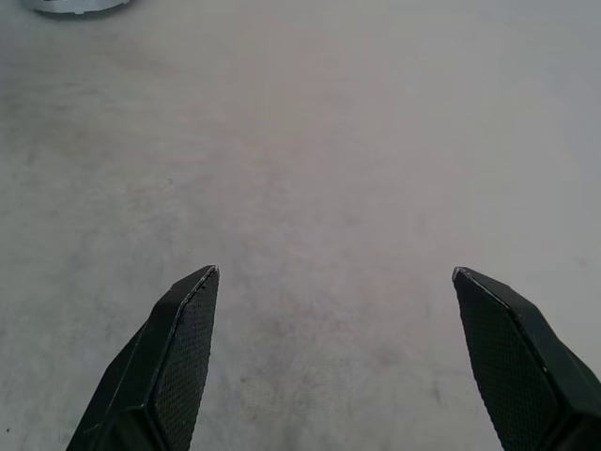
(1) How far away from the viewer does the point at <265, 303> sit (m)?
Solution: 0.159 m from the camera.
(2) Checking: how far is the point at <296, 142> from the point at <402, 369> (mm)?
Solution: approx 128 mm
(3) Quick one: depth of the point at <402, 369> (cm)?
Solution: About 14.7 cm from the camera.
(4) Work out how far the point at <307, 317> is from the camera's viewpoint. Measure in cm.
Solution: 15.7 cm.
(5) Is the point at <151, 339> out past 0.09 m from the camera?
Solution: no
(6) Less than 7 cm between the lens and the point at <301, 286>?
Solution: no
